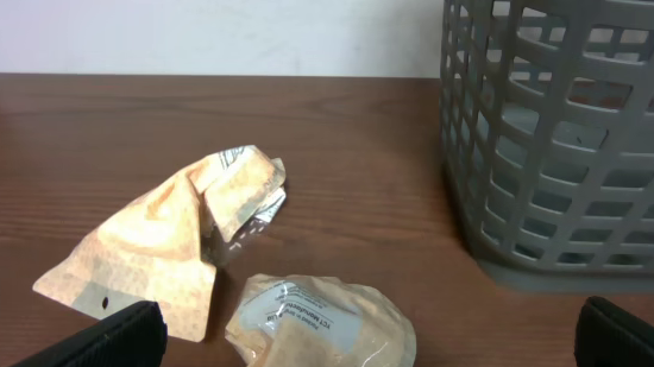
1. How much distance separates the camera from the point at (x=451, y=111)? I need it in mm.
322 millimeters.
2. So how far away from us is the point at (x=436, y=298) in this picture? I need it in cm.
27.4 centimeters.
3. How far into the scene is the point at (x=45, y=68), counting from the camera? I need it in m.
0.603 meters.
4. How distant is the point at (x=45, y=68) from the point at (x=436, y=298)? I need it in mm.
655 millimeters.
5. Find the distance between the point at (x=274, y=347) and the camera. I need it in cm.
18.5 centimeters.
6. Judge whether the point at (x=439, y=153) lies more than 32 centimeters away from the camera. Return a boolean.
True
